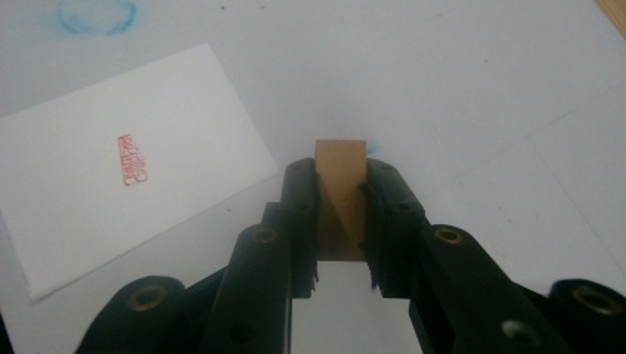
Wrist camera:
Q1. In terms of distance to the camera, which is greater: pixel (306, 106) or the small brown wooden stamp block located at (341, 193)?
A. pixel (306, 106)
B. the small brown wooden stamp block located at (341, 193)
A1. A

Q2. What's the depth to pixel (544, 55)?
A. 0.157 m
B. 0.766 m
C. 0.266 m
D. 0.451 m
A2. C

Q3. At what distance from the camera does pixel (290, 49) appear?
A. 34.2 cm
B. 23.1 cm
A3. B

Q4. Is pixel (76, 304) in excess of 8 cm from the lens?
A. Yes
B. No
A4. A

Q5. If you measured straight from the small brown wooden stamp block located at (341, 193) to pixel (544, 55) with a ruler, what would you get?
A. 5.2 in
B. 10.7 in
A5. B

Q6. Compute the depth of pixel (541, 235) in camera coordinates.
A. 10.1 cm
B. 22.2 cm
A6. B

